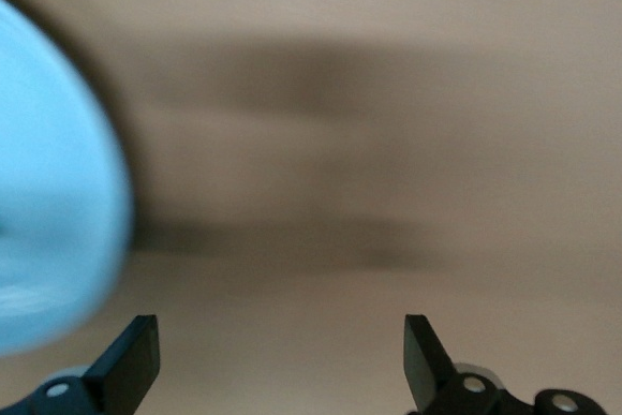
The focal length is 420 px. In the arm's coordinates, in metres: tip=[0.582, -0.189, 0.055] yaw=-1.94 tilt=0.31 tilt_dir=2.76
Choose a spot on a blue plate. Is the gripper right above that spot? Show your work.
Blue plate: pixel (46, 196)
Where the gripper would land: (289, 241)
Error right in the picture: about -0.118 m
Error up in the picture: about 0.031 m
Picture right, in the arm's axes = (cos(yaw), sin(yaw)) = (cos(-1.94), sin(-1.94)) = (-0.361, -0.933)
Picture up, in the arm's axes = (-sin(yaw), cos(yaw)) = (0.933, -0.361)
Move = error right * picture right + error up * picture up = -0.118 * (-0.361, -0.933) + 0.031 * (0.933, -0.361) = (0.072, 0.099) m
Goal = tip + move = (0.582, -0.189) + (0.072, 0.099) = (0.654, -0.090) m
Distance to move = sqrt(0.072^2 + 0.099^2) = 0.122 m
Lined up (within 0.02 m)? 0.122 >= 0.02, so no
